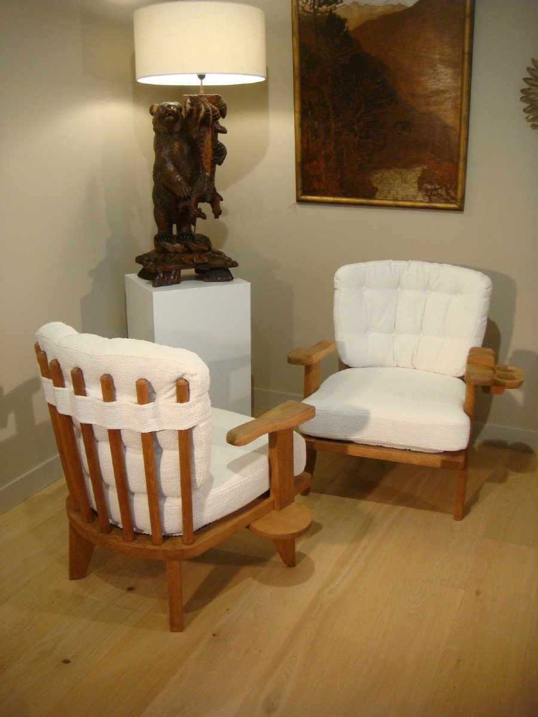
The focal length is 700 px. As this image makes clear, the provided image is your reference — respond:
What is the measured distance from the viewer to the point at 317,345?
3.03 metres

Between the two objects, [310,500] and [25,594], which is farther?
[310,500]

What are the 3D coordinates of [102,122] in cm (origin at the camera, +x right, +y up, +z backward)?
(-73, 104, -310)

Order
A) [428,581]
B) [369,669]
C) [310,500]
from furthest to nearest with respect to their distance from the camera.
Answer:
[310,500]
[428,581]
[369,669]

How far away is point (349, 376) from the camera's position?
2975 millimetres

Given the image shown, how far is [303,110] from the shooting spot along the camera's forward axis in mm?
3301

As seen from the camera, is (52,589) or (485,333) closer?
(52,589)

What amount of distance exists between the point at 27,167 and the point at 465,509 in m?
2.18

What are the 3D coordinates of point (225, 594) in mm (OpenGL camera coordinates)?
(-142, -763, -2271)

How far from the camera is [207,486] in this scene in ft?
6.71

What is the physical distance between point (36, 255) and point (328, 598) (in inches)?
67.8

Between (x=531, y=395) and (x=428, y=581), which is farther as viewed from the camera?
(x=531, y=395)

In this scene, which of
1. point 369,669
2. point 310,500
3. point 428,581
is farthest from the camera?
point 310,500

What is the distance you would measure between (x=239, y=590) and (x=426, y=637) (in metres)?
0.61

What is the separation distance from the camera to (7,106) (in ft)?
8.54

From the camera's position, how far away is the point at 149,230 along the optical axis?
3.53m

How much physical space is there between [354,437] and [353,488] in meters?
0.37

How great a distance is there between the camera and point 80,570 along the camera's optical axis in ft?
7.68

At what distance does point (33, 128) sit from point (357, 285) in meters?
1.46

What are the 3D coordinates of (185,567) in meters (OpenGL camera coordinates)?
(-0.29, -0.72, -2.41)

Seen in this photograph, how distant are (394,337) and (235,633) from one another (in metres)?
1.51

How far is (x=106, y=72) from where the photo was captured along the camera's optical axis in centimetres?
309

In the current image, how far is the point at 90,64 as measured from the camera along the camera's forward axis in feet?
9.82
